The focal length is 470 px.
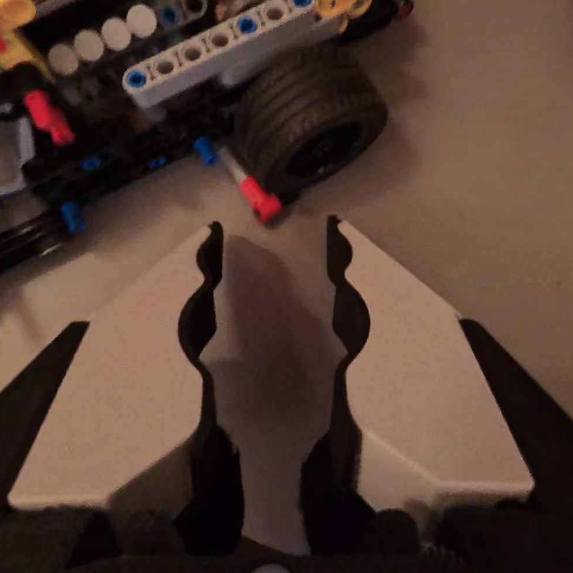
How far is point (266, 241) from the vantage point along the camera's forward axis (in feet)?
0.533

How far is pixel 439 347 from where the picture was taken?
0.088m

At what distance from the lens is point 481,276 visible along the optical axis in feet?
0.526

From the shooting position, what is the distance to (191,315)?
0.319ft

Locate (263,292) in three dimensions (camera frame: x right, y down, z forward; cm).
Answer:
(-0.8, 0.2, 16.0)

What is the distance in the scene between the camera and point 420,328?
0.305 ft

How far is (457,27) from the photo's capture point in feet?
0.561

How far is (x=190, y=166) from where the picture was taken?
166mm

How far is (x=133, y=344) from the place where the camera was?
0.088 metres

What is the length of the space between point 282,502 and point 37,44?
15.5 centimetres

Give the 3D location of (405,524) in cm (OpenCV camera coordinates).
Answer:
(1.5, 3.0, 6.1)

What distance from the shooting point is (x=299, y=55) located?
0.126m

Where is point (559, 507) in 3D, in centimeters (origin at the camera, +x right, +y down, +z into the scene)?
(3.6, 2.9, 6.4)
